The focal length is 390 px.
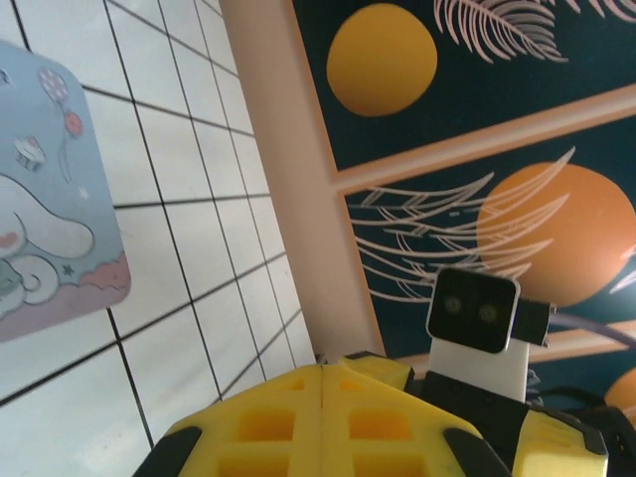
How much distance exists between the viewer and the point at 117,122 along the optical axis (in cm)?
34.4

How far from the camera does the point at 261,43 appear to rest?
0.69 m

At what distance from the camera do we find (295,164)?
0.70m

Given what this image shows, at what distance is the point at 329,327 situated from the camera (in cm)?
72.0

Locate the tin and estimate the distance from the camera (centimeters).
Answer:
(50, 219), 17.7 centimeters

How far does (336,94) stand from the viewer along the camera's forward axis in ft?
2.20

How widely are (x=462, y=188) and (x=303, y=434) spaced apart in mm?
638

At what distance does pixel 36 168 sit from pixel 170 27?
37.4 centimetres

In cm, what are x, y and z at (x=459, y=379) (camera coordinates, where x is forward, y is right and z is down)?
(20.2, 7.4, 7.1)

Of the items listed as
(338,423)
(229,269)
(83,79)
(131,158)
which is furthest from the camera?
(229,269)

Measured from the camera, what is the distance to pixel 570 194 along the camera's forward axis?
1.977 feet

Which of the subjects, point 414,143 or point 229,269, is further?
point 414,143

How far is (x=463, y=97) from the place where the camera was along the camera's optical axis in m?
0.62

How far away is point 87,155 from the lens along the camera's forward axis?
0.20 m

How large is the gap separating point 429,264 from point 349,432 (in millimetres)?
634

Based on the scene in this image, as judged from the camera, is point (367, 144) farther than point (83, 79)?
Yes

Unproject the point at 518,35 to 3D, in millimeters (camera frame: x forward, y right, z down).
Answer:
(592, 308, -313)

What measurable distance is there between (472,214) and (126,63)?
1.737ft
